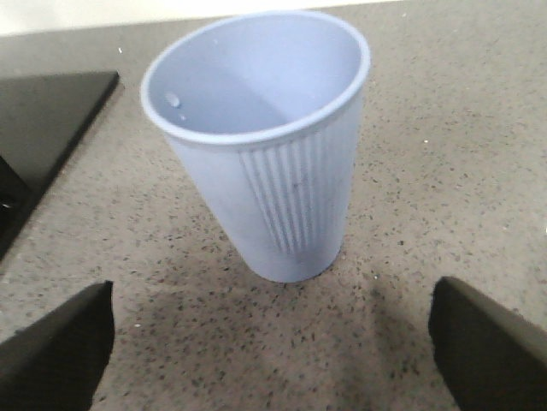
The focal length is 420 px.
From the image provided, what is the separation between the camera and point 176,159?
291 millimetres

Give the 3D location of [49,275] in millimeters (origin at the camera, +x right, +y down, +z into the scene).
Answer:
(-129, 45, 239)

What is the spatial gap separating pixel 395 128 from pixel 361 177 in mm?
50

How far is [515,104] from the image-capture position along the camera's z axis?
0.900 feet

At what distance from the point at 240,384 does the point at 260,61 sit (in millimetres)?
141

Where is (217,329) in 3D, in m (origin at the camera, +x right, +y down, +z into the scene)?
(-0.028, 0.063, 0.200)

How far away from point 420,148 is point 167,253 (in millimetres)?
165

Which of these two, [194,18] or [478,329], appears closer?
[478,329]

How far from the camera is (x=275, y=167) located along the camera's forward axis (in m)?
0.136

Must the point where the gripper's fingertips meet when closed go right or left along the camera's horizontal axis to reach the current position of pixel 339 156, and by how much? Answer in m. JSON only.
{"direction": "right", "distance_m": 0.022}

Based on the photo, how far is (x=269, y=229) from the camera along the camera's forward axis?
16.6cm

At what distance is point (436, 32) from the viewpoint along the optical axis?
0.348 meters

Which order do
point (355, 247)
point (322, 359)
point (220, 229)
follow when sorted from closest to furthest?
point (322, 359) → point (355, 247) → point (220, 229)

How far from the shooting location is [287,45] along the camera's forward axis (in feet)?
0.586

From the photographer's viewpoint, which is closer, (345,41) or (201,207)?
(345,41)

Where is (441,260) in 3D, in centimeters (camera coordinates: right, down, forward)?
(8.1, 3.1, 20.6)

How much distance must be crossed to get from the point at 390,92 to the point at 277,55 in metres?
0.147

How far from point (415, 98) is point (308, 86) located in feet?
0.459

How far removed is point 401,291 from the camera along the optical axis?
0.199 meters

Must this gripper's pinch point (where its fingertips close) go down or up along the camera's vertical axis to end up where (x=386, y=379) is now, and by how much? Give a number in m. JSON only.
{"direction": "down", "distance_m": 0.043}

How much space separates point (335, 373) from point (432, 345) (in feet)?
0.141

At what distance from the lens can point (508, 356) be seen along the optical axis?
0.274 ft

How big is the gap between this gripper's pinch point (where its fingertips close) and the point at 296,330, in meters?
0.082

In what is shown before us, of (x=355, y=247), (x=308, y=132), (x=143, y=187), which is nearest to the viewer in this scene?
(x=308, y=132)

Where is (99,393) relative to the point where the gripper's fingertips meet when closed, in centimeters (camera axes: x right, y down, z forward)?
(-4.4, 1.6, -1.4)

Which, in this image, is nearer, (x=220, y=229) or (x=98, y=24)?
(x=220, y=229)

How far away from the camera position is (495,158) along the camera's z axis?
246 mm
